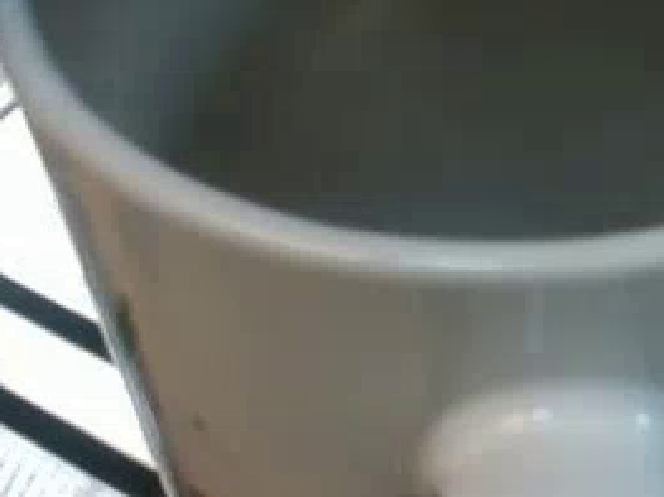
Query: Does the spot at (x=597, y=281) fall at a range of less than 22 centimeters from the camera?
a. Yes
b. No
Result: a
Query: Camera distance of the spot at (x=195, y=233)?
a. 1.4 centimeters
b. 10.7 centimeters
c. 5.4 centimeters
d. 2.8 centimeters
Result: b
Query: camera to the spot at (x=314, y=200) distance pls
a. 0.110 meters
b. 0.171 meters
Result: b
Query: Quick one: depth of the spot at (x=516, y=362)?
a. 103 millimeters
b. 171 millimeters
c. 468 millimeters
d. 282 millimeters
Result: a
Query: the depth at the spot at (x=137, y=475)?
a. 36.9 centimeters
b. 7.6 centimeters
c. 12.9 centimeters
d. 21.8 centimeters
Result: d
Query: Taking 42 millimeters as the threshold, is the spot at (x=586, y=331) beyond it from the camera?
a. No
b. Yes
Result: b
